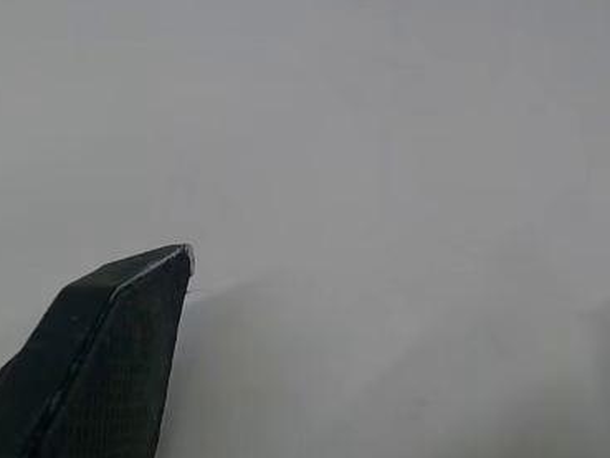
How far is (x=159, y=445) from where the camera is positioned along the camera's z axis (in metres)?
0.100

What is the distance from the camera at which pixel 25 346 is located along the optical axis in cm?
6.9

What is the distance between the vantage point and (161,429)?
0.101 m

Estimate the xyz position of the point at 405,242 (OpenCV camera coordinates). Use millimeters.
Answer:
(21, 3, 134)

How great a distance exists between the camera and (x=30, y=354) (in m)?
0.068

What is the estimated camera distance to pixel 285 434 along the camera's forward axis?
10.2 centimetres

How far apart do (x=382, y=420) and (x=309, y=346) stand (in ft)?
0.061

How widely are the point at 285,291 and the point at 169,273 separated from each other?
0.114 ft

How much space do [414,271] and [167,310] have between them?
54 millimetres

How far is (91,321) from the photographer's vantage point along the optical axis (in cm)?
7.2

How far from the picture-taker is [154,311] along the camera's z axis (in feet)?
0.285

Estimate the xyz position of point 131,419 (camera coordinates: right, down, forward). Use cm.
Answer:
(-2.0, 2.2, 7.8)

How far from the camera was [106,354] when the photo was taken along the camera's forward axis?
0.072 metres

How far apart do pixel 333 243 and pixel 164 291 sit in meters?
0.050

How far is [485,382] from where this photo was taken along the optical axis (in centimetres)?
10.9

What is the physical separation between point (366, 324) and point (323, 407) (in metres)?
0.019

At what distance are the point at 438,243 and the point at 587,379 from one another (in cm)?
4.0

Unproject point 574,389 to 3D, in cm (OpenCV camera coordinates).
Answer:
(4.5, 2.7, 10.7)
